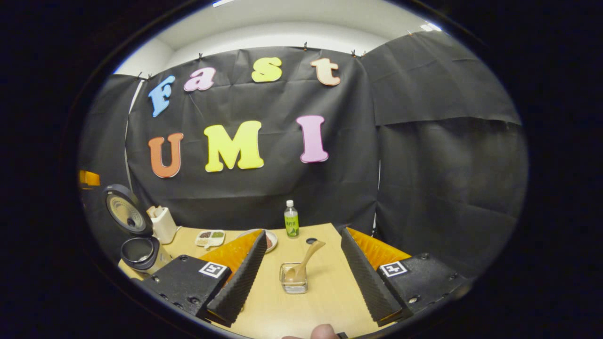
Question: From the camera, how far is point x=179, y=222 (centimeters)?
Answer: 71.3 cm

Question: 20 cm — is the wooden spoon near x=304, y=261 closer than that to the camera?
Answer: nope

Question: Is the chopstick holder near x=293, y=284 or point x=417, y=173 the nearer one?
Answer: the chopstick holder near x=293, y=284

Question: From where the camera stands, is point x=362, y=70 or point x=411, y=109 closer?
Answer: point x=411, y=109

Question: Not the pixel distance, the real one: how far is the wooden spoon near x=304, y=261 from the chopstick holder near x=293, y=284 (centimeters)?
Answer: 8.5 cm

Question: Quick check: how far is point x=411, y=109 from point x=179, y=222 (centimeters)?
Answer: 167.1 cm

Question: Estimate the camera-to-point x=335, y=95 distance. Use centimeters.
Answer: 86.7 cm

